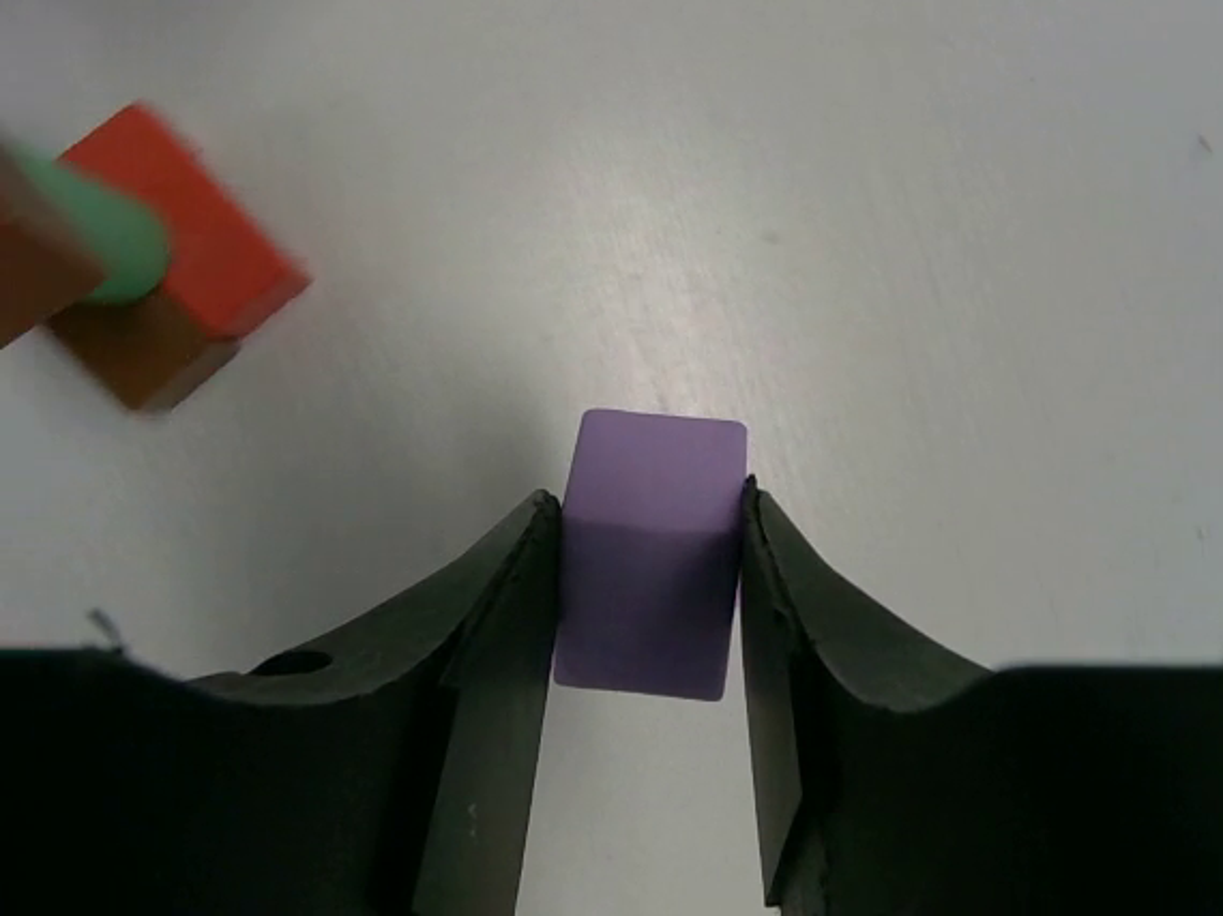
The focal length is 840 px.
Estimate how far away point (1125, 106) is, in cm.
31.6
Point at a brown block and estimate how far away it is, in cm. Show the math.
Pixel: (144, 348)
Opposite edges: (100, 378), (176, 302)
Size in the image = √((176 − 100)² + (378 − 302)²) = 107 px
True size ≈ 2.9 cm
Depth = focal length × true size / size in the image = 840 × 2.9 / 107 = 22.8 cm
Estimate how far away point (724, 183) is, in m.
0.29
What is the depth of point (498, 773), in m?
0.10
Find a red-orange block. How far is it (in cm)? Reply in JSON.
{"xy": [230, 277], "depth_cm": 23.0}
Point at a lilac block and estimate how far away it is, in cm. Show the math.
Pixel: (655, 481)
Opposite edges: (636, 691), (662, 417)
Size in the image = √((662 − 636)² + (691 − 417)²) = 275 px
True size ≈ 4.9 cm
Depth = focal length × true size / size in the image = 840 × 4.9 / 275 = 15.0 cm
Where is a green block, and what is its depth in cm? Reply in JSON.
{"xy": [116, 228], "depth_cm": 19.9}
